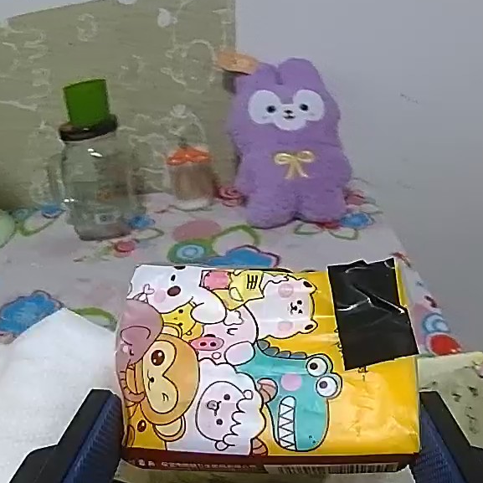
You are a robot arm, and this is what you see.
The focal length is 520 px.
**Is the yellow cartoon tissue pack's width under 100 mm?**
Yes

